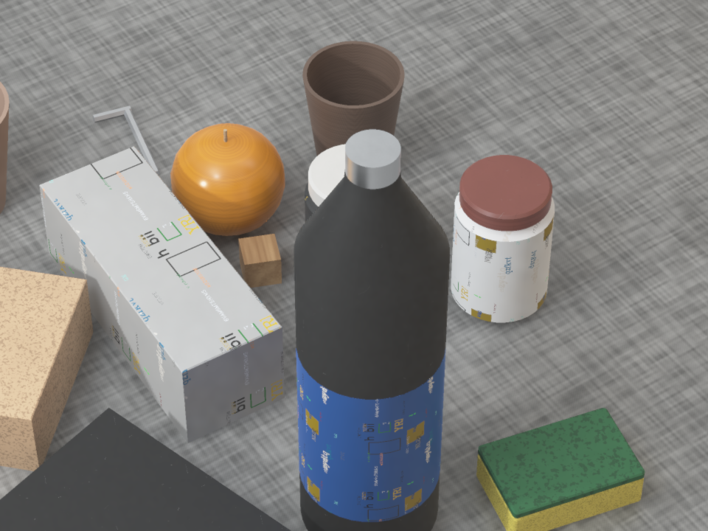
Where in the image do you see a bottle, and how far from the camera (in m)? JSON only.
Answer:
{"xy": [370, 349], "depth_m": 1.240}

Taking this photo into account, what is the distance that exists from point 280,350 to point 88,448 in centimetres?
13.9

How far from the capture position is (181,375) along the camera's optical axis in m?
1.40

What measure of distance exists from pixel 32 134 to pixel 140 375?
0.857ft

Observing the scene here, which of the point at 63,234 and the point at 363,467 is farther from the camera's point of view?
the point at 63,234

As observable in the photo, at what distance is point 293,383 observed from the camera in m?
1.48

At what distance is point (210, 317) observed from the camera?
1429 millimetres

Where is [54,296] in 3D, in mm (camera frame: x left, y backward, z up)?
(198, -1466, -20)

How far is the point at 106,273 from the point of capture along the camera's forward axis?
1457mm

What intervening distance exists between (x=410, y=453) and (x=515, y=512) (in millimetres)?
96

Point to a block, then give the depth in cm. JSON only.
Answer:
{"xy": [260, 260], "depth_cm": 153.0}

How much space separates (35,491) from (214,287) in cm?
18.0

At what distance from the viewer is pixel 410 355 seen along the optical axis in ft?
4.11

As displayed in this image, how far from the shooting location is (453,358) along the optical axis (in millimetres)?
1500

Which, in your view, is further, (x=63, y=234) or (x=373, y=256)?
(x=63, y=234)

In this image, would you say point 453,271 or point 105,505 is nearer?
point 105,505

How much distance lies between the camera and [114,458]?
1.40m

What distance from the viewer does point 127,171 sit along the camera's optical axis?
1.52m

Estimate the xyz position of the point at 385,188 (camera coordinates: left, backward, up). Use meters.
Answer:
(-0.017, -1.192, 0.041)
